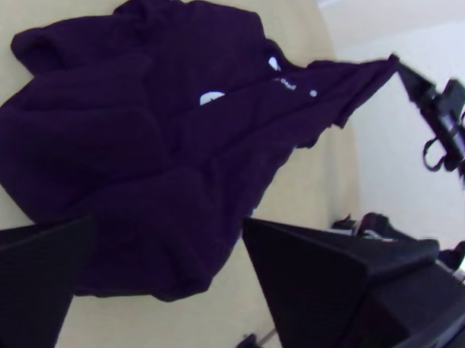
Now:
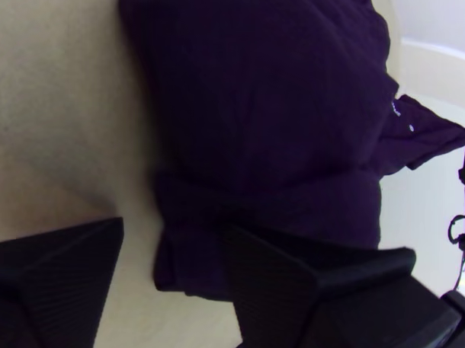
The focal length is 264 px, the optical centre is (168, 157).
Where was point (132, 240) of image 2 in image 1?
hidden
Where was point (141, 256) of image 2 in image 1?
hidden
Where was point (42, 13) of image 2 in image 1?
out of view
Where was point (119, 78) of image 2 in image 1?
out of view
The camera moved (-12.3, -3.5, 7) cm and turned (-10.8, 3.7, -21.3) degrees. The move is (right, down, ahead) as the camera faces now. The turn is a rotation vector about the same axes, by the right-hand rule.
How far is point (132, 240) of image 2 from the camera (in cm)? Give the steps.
Same point in image 1: hidden, so can't triangulate
Depth by eye: about 12.9 cm
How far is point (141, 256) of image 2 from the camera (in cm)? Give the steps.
Same point in image 1: hidden, so can't triangulate
Depth by eye: about 13.6 cm
